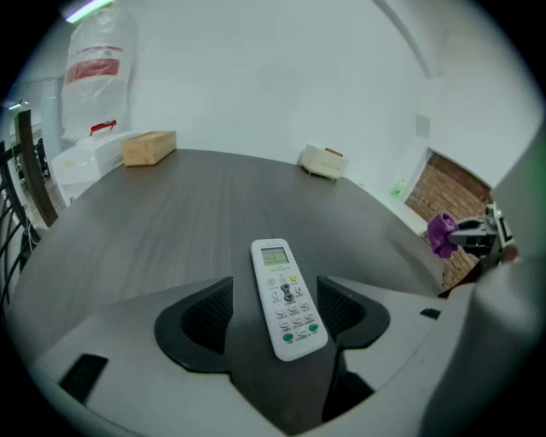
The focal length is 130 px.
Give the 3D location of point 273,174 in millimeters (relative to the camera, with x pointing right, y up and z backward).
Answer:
(-5, 145, -442)

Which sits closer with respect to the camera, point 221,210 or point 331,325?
point 331,325

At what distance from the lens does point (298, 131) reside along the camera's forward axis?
57.8 centimetres

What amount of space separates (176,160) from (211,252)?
1.284 ft

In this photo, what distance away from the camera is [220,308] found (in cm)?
6.8

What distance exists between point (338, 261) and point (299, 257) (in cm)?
7.0

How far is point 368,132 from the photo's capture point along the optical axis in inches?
26.24

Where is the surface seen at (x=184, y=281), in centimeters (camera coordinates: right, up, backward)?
(-9.4, -6.9, -10.9)

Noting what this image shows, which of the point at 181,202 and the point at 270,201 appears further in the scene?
the point at 270,201

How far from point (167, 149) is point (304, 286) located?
1.919ft

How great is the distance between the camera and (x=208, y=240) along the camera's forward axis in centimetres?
16.0

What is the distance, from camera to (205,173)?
1.044 feet

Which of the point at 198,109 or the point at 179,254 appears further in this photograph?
the point at 198,109

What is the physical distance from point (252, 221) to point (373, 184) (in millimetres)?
1238

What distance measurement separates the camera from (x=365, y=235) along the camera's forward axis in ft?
0.908

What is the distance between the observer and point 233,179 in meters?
0.328

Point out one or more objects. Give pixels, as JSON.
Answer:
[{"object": "clear plastic bag", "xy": [99, 64]}]

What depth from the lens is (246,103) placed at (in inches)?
17.39
